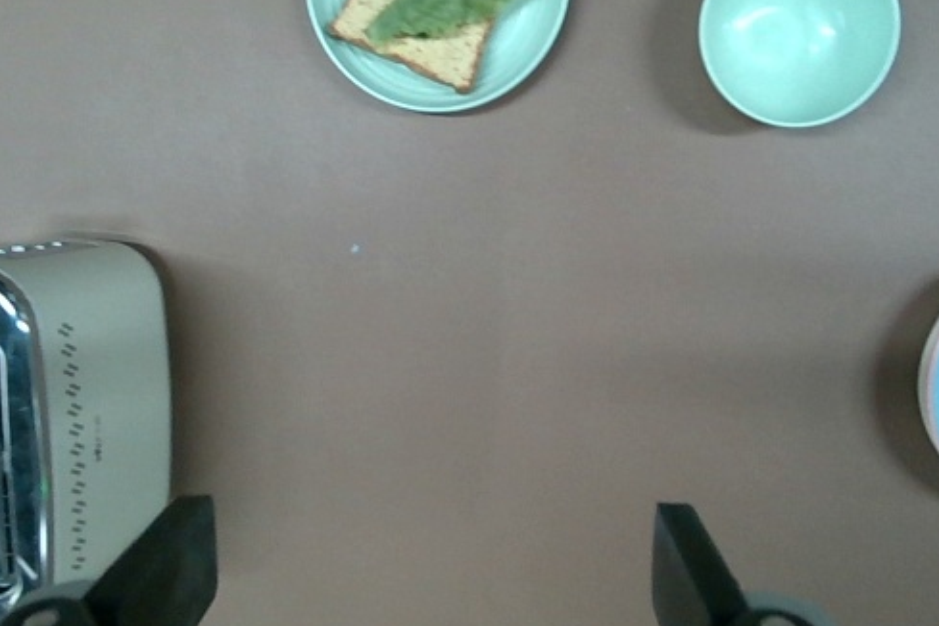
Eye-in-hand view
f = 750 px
From the tips of the fingers, how far is it to the toaster located at column 25, row 350? -> 0.386 metres.
